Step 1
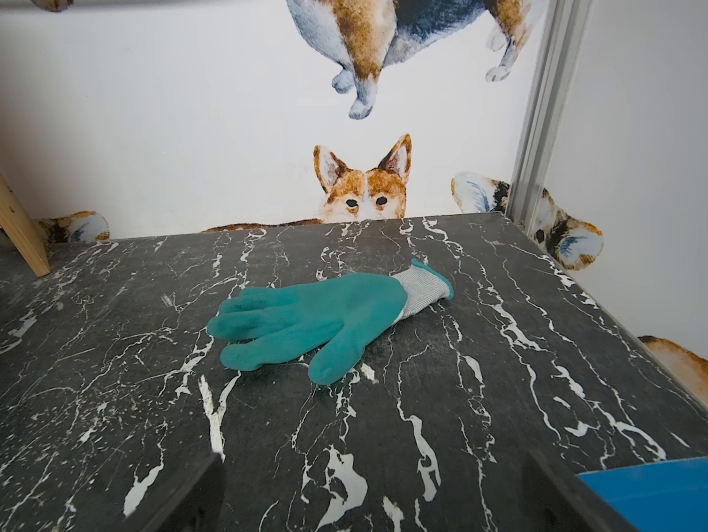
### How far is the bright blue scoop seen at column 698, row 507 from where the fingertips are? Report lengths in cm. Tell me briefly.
About 21.3 cm.

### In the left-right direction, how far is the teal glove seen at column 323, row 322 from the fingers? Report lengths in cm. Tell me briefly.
4.7 cm to the left.

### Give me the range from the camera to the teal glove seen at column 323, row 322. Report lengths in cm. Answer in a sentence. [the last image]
The depth is 28.3 cm.

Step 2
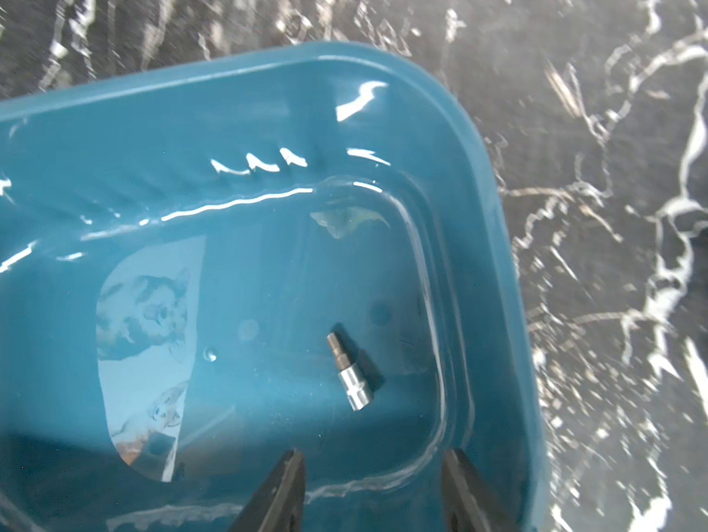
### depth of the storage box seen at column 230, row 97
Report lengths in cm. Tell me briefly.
Close to 11.4 cm.

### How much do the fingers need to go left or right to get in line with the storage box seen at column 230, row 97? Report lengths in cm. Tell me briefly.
5.3 cm to the left or so.

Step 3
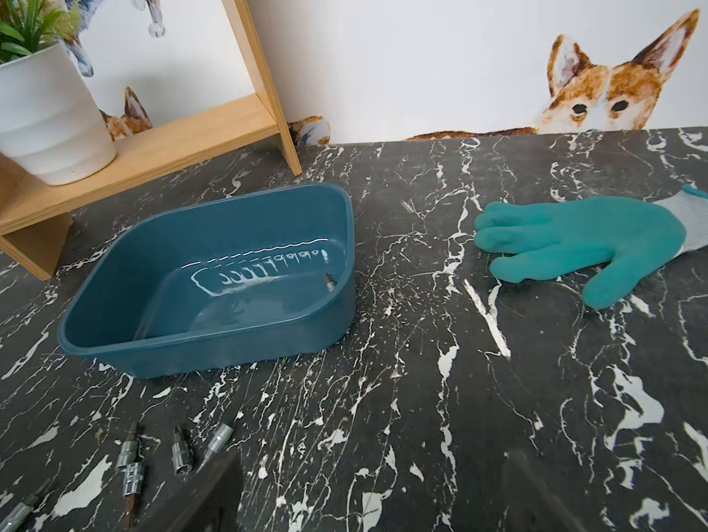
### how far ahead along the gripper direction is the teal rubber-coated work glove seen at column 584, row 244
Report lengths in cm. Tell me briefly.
Approx. 20.5 cm.

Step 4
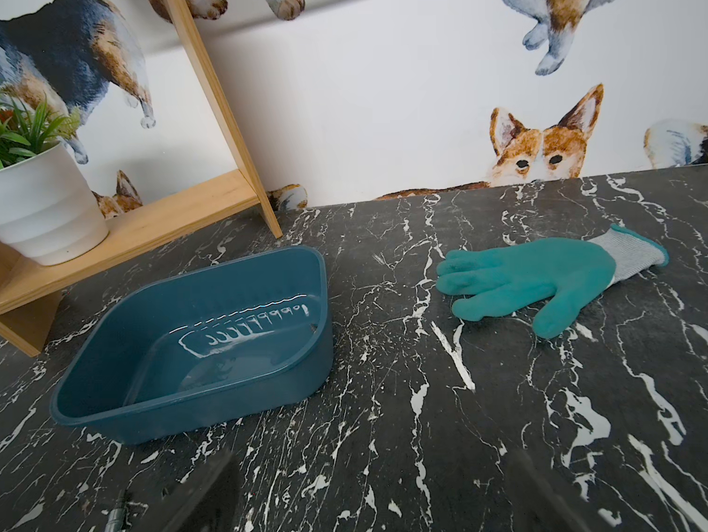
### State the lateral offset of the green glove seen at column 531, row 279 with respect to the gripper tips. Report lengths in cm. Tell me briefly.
Something like 15.9 cm to the right.

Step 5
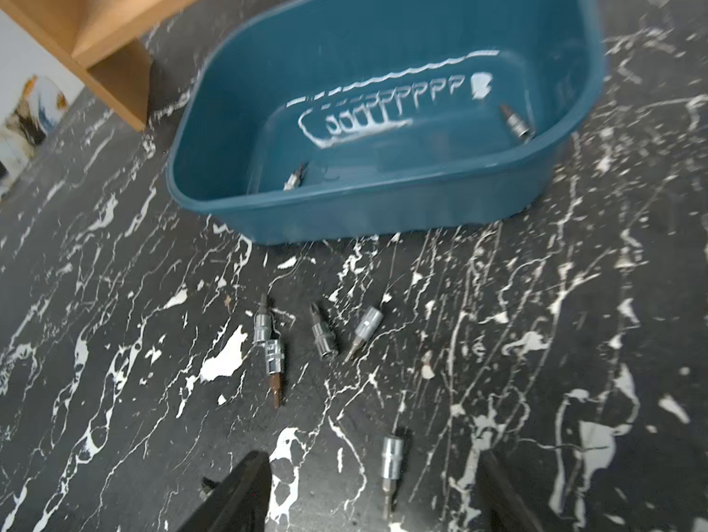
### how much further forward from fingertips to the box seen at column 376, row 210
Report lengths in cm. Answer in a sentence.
The box seen at column 376, row 210 is 11.3 cm ahead.

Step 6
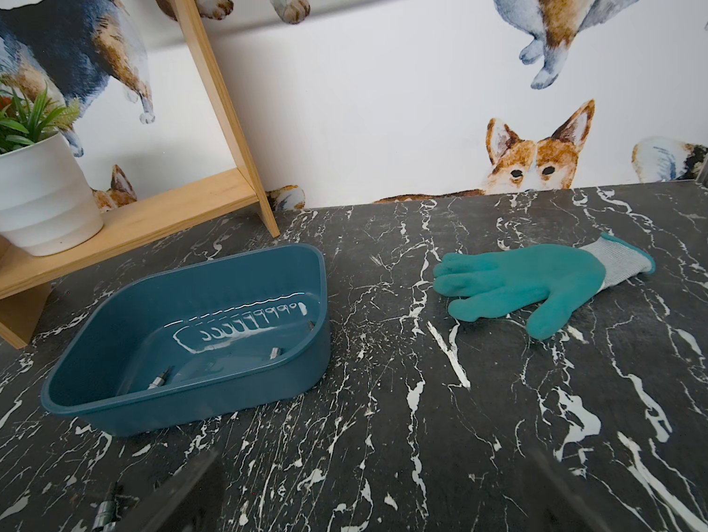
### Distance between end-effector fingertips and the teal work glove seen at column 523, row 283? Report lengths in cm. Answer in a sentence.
It measures 28.8 cm.

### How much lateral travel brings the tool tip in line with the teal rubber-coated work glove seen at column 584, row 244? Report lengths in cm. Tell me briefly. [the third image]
Should be 18.6 cm to the right.

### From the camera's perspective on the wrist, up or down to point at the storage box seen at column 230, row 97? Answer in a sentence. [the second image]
Head up to aim at the storage box seen at column 230, row 97.

